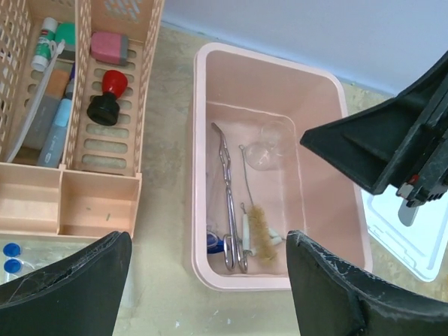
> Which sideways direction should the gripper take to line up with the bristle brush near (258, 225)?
right
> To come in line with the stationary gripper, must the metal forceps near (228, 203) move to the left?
yes
